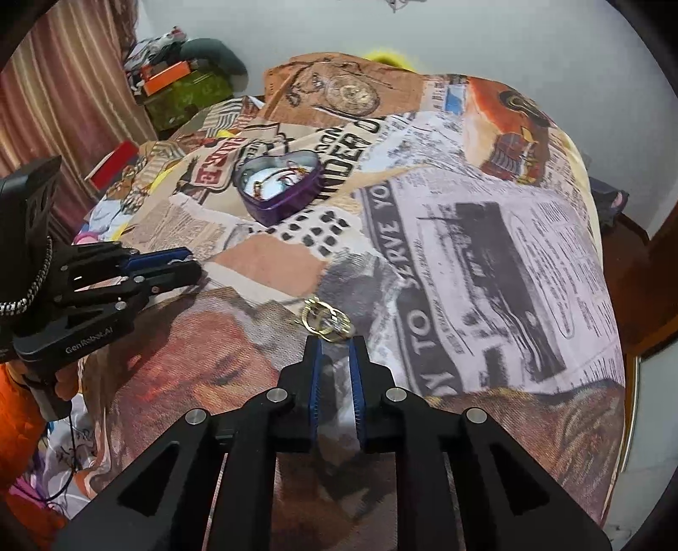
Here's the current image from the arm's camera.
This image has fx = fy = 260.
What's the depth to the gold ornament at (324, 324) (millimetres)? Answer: 149
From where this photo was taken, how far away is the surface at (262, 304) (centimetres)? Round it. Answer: 17
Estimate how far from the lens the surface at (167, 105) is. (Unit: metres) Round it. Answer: 1.10
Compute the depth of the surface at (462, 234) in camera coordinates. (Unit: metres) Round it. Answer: 0.20
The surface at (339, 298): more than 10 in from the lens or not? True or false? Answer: false
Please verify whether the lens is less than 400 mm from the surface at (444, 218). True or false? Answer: true
